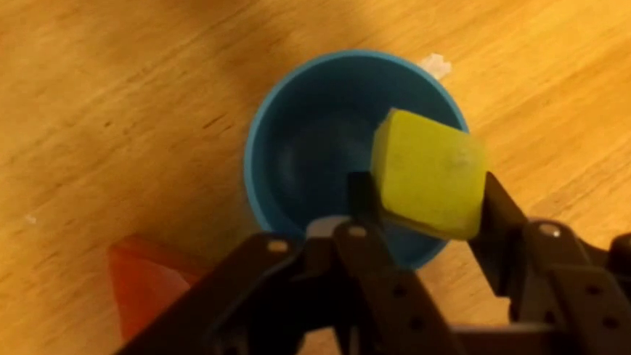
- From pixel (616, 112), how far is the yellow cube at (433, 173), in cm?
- 19 cm
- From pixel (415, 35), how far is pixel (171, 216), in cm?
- 16 cm
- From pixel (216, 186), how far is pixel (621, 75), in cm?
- 23 cm
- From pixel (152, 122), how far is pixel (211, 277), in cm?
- 17 cm
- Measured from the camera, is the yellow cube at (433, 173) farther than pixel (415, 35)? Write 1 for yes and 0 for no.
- 0
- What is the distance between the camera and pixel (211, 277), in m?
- 0.11 m
